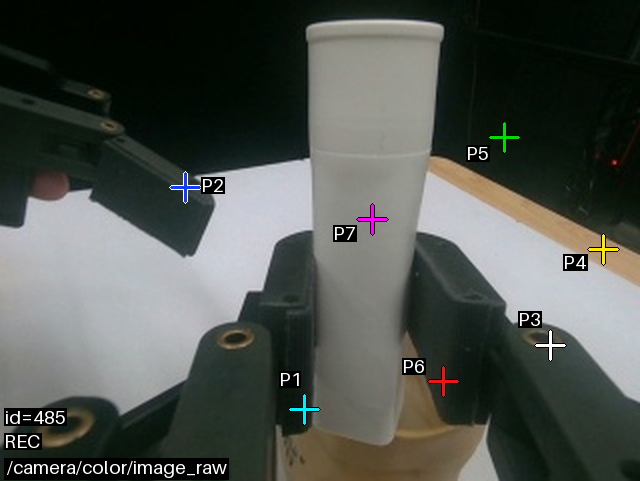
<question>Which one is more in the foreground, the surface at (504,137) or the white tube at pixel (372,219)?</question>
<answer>the white tube at pixel (372,219)</answer>
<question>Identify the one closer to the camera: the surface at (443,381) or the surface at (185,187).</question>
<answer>the surface at (443,381)</answer>
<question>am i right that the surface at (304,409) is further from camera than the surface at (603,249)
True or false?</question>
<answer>false</answer>
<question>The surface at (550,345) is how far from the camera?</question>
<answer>67mm</answer>
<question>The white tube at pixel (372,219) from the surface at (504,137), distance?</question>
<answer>1463mm</answer>
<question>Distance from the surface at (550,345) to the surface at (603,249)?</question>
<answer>426mm</answer>
